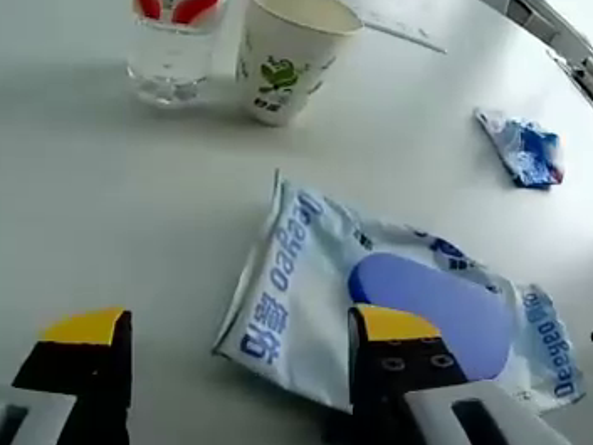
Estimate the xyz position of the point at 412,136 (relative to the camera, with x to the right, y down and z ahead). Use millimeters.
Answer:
(101, -69, 287)

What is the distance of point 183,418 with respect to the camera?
12.7 cm

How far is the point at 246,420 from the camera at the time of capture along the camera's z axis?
0.448 feet

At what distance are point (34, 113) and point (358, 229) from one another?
0.663 feet

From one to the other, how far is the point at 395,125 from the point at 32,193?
27.0cm

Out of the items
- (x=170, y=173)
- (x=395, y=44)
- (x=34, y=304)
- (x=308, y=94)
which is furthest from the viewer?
(x=395, y=44)

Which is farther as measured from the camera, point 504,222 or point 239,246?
point 504,222

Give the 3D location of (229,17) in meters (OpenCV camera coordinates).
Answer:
(-0.059, -0.190, 0.287)

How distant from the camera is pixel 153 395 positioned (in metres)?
0.13

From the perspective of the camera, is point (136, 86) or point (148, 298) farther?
point (136, 86)

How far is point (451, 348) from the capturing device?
15.7 centimetres

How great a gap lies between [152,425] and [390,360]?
103 millimetres

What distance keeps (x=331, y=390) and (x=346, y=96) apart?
229mm

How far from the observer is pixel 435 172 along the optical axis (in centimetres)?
27.4

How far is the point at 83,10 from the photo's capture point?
0.730 feet

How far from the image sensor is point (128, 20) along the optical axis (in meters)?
0.24

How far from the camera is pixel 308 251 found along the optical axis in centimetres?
16.4

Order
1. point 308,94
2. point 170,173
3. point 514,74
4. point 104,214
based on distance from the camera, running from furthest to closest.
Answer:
point 514,74 > point 308,94 > point 170,173 > point 104,214

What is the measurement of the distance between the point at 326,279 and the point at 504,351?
0.381 feet

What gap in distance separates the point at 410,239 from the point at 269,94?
0.12 m

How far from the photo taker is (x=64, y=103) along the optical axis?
0.575ft

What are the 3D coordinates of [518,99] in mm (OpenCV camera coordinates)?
(374, -176, 477)
